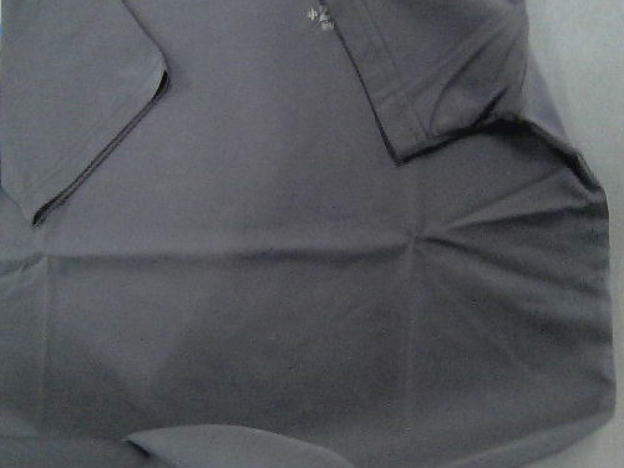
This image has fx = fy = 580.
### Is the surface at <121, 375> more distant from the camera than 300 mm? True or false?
True.

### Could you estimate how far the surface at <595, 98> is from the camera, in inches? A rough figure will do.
13 in.

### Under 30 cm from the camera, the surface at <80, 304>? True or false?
False.

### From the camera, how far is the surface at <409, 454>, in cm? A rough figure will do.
34 cm.

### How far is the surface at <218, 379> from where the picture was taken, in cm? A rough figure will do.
39 cm.

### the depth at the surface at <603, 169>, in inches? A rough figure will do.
13 in.

